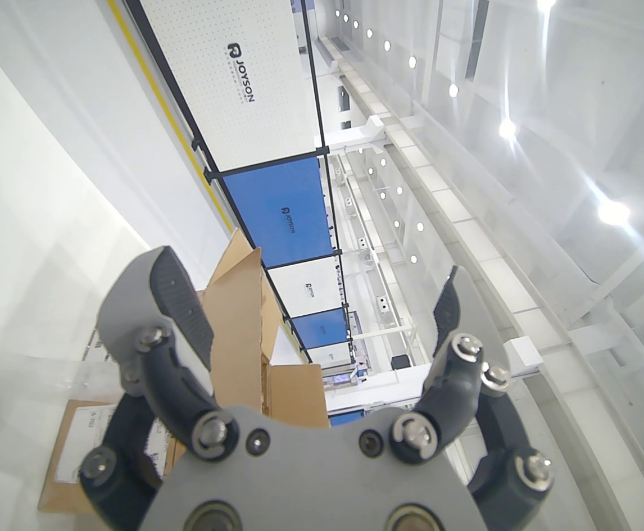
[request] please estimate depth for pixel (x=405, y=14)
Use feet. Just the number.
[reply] 19.2
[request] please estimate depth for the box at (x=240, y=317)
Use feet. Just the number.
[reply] 0.9
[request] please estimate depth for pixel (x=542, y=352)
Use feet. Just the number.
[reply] 14.1
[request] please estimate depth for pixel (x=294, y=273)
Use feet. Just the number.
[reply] 11.7
